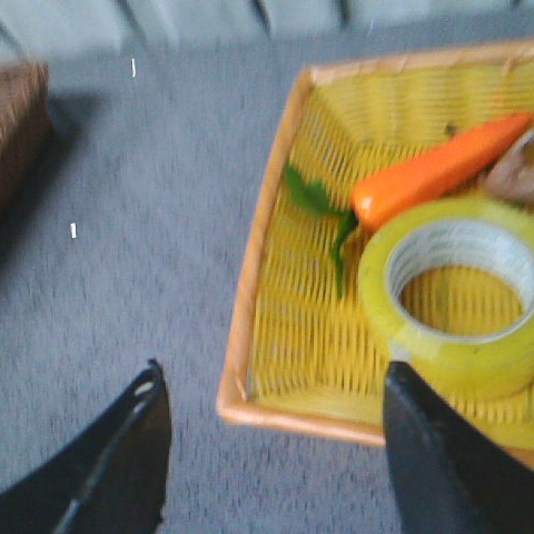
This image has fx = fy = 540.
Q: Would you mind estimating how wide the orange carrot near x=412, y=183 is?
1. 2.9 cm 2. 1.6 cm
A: 1
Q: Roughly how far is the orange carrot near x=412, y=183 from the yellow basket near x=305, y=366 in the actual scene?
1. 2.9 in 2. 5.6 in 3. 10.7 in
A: 2
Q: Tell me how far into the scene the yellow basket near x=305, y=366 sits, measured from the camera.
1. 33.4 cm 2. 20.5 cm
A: 1
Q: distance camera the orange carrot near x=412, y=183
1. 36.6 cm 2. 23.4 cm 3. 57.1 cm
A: 1
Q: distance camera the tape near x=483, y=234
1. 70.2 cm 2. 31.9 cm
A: 2
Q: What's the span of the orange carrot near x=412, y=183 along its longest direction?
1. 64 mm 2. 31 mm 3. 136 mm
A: 3
